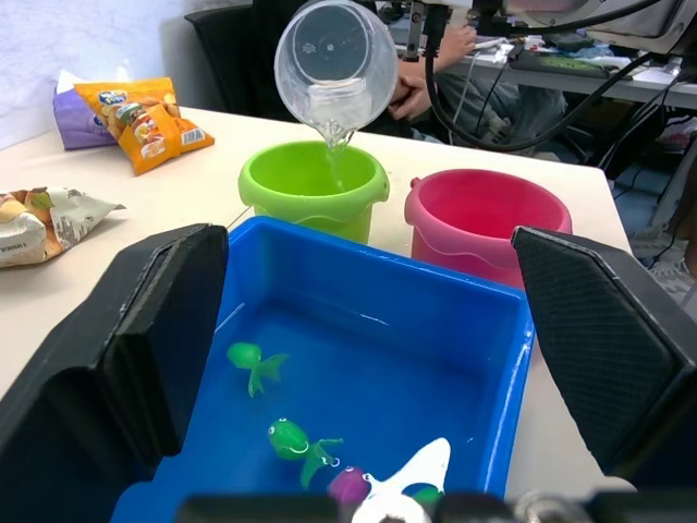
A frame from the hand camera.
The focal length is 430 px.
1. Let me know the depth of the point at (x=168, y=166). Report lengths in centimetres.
Its depth is about 56.5 centimetres.
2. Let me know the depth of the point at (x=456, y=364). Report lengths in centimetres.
Its depth is about 27.8 centimetres.
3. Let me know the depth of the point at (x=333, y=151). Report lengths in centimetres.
Its depth is about 37.9 centimetres.
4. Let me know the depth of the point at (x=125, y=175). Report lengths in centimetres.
Its depth is about 53.9 centimetres.
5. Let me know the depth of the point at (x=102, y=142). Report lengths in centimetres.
Its depth is about 60.7 centimetres.
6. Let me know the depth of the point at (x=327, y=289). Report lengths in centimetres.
Its depth is about 30.0 centimetres.
